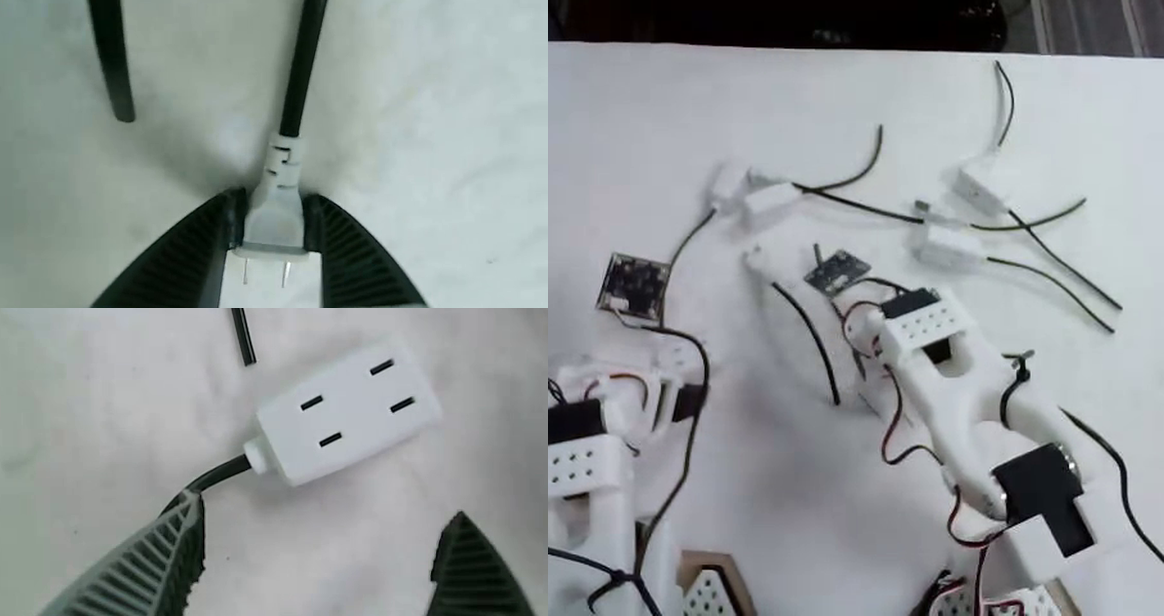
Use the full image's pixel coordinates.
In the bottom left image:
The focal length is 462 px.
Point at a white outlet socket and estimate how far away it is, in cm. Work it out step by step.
Pixel: (344, 414)
Opposite edges: (247, 459), (423, 374)
Span in pixels = sqrt((423 - 247)^2 + (459 - 374)^2) = 195 px
Actual span: about 5.6 cm
Distance from the camera = focal length * actual span / span in pixels = 462 * 5.6 / 195 = 13.3 cm
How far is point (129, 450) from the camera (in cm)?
16.1
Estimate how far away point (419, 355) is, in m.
0.14
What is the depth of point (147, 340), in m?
0.16
